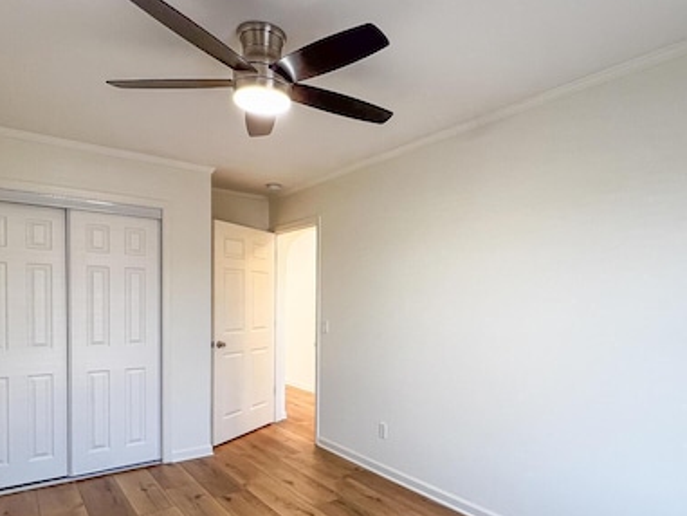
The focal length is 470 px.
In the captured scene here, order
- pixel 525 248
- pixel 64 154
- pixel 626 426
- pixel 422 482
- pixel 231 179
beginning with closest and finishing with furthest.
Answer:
pixel 626 426, pixel 525 248, pixel 422 482, pixel 64 154, pixel 231 179

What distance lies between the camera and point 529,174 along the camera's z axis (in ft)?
8.13

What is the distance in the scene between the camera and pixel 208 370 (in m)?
3.92

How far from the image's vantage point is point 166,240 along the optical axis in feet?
12.5

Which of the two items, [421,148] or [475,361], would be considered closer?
[475,361]

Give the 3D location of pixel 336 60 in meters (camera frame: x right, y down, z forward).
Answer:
(-0.01, -0.66, 1.71)

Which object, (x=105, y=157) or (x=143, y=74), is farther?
(x=105, y=157)

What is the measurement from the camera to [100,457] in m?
3.50

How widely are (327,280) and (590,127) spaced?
2400 millimetres

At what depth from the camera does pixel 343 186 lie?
392 centimetres

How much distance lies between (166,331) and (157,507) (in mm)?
1329

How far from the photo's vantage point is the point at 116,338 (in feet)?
11.9

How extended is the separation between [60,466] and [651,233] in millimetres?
3969

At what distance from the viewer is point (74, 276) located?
3.54 metres

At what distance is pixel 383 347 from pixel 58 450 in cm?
239

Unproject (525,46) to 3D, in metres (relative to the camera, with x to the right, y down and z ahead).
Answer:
(0.79, -0.88, 2.02)

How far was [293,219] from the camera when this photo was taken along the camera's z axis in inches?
179

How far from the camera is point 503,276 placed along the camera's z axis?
2.55 m

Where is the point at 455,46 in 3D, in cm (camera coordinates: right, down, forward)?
(49, -88, 206)

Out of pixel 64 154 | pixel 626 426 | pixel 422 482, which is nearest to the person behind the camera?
pixel 626 426

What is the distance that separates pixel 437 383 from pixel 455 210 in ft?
3.68

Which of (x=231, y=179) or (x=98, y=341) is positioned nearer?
(x=98, y=341)

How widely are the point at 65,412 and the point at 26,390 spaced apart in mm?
283
